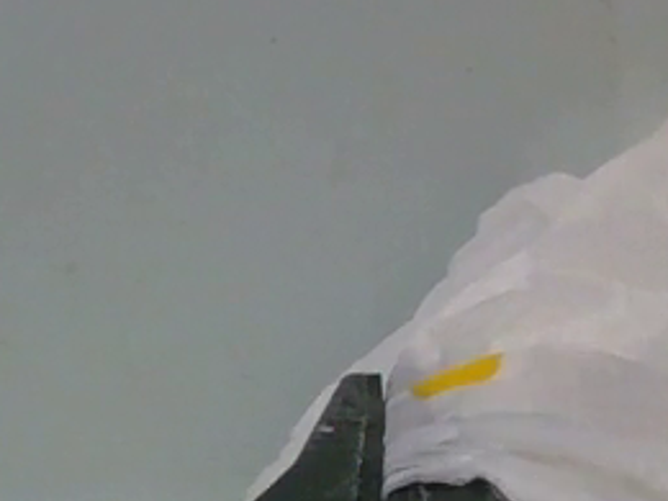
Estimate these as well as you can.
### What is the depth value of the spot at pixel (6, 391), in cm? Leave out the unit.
28

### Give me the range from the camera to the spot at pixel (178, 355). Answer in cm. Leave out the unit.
29

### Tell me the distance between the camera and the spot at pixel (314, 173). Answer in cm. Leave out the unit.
30

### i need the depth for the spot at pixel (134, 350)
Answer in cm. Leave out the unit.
29

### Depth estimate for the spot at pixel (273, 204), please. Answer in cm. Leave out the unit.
30

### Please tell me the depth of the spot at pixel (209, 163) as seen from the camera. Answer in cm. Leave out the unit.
29

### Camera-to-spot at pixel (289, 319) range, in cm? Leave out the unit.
30

